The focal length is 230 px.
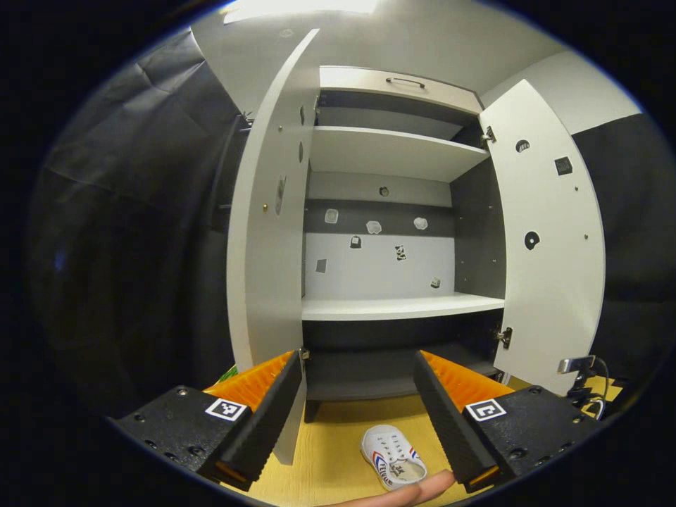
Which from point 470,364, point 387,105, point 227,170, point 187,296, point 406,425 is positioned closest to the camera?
point 406,425

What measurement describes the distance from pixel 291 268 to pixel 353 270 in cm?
38.0

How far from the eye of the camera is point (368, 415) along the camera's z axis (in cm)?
41.2

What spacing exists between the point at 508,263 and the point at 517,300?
0.326 feet

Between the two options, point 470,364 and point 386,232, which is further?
point 386,232

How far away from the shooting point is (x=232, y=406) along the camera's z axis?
64 millimetres

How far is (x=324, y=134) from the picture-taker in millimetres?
471

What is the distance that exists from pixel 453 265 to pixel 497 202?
0.301 meters

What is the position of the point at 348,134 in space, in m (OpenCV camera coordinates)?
(0.018, -0.323, 0.471)

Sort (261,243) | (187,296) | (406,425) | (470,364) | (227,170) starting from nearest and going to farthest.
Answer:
(261,243)
(406,425)
(470,364)
(187,296)
(227,170)

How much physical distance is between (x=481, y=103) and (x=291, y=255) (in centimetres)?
77.6

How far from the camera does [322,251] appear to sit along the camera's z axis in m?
0.663

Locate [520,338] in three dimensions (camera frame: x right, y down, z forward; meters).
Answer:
(0.382, 0.206, 0.328)

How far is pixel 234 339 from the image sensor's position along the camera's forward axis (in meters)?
0.130

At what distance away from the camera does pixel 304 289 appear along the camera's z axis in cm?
64.1

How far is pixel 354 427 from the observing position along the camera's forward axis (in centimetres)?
36.3

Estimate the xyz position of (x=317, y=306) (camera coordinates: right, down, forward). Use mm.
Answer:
(-44, 127, 461)

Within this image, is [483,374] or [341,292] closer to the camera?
[483,374]

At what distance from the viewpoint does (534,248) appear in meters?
0.322

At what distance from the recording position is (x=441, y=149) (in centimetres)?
48.9

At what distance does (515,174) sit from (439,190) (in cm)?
32.6

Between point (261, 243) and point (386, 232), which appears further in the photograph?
point (386, 232)

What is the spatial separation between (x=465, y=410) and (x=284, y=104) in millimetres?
295
